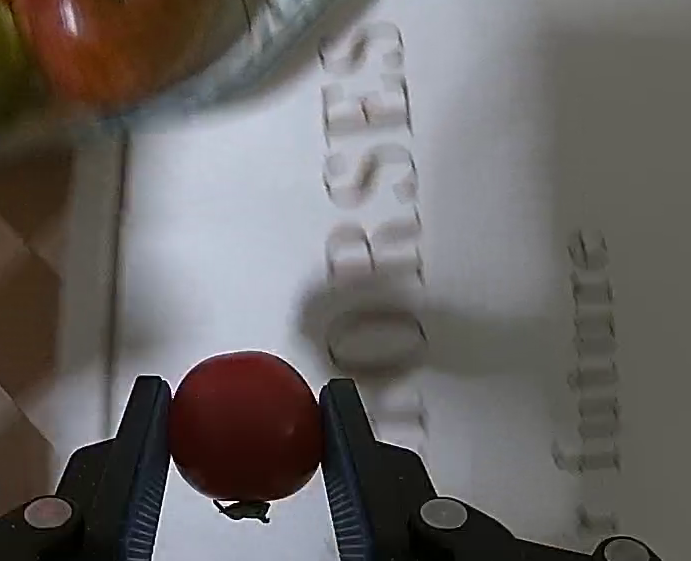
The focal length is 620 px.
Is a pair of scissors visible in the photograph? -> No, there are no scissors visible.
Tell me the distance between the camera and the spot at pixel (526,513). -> About 15.9 cm.
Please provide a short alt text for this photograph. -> A robotic gripper holds a round red fruit resembling a tomato above a white surface printed with lettering.
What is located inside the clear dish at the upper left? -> Fruit, including a reddish-orange one
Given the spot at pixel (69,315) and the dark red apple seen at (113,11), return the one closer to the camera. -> The dark red apple seen at (113,11).
